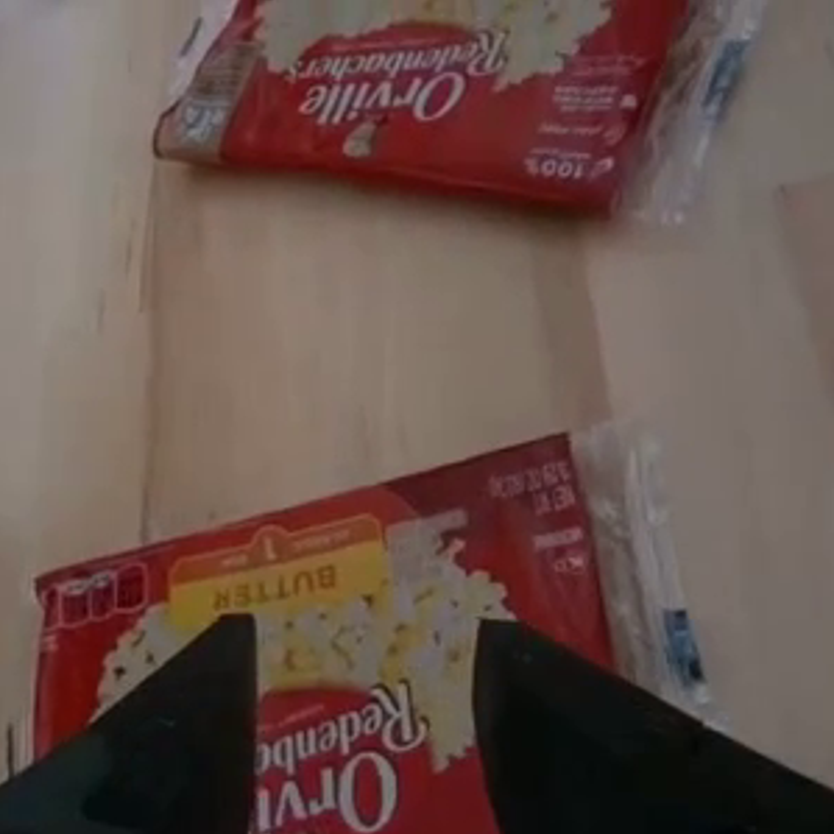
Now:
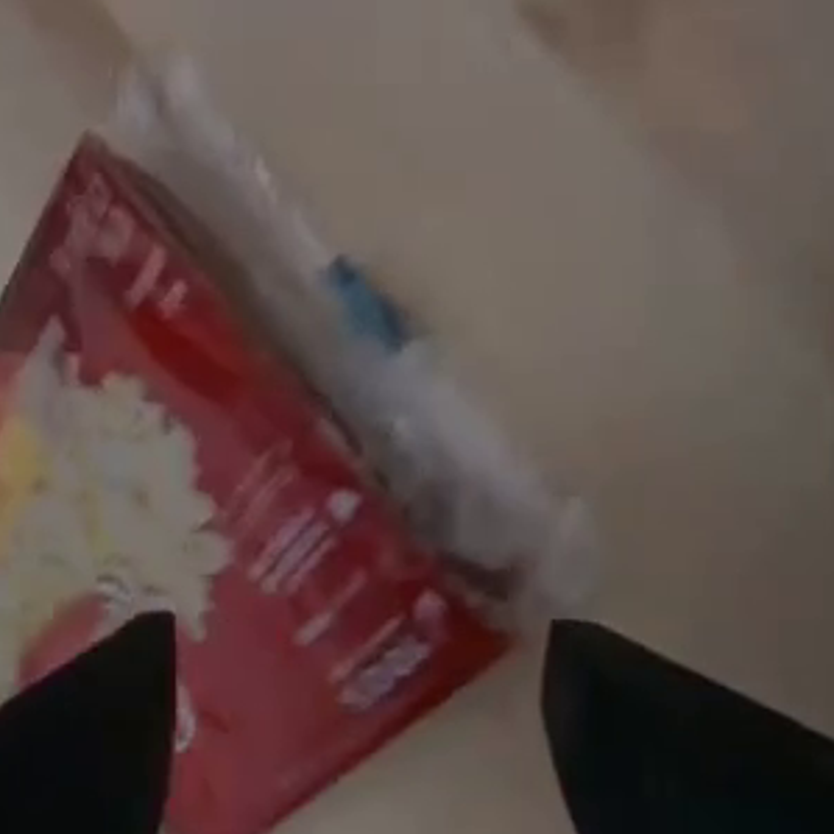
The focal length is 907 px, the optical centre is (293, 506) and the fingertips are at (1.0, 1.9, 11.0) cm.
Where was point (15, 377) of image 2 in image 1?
[401, 523]
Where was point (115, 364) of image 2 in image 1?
[492, 568]
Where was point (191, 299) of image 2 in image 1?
[581, 573]
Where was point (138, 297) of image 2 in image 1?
[544, 543]
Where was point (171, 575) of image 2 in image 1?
[444, 719]
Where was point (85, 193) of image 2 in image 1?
[545, 465]
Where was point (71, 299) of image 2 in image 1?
[485, 511]
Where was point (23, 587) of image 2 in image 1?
[298, 650]
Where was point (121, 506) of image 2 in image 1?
[433, 651]
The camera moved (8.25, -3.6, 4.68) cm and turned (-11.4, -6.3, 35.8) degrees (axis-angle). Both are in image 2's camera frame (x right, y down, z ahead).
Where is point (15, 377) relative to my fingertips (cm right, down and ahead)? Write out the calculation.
Match in image 1: (401, 523)
Lens distortion: small
With the camera's turn undone = (401, 523) rotated by (11.4, 6.3, -35.8) degrees = (434, 250)
Shift in x = 434 - 15 = 419 px
Pixels from centre = 434 - 293 = 141 px
Depth = (focal length × move right - pixels from centre × move ahead) / shift = (907 × 8.25 - 141 × 4.68) / 419 = (7482.75 - 659.88) / 419 = 6822.87 / 419 = 16.3 cm
Right of the camera = (x - centre x) × depth / focal length = (15 - 293) × 16.3 / 907 = -5.0 cm
Down from the camera = (y - centre y) × depth / focal length = (377 - 506) × 16.3 / 907 = -2.3 cm
From the fingertips = (right, down, depth) - fingertips = (-5.0, -2.3, 16.3) - (1.0, 1.9, 11.0) = (-6.0, -4.2, 5.3) cm
Would the fingertips close on that exact spot? no
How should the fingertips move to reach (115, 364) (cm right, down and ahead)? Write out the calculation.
Match in image 1: (492, 568)
Lens distortion: small
With the camera's turn undone = (492, 568) rotated by (11.4, 6.3, -35.8) degrees = (541, 231)
Shift in x = 541 - 115 = 426 px
Pixels from centre = 541 - 293 = 248 px
Depth = (focal length × move right - pixels from centre × move ahead) / shift = (907 × 8.25 - 248 × 4.68) / 426 = (7482.75 - 1160.64) / 426 = 6322.11 / 426 = 14.8 cm
Right of the camera = (x - centre x) × depth / focal length = (115 - 293) × 14.8 / 907 = -2.9 cm
Down from the camera = (y - centre y) × depth / focal length = (364 - 506) × 14.8 / 907 = -2.3 cm
From the fingertips = (right, down, depth) - fingertips = (-2.9, -2.3, 14.8) - (1.0, 1.9, 11.0) = (-3.9, -4.2, 3.8) cm
Would the fingertips close on that exact spot? no
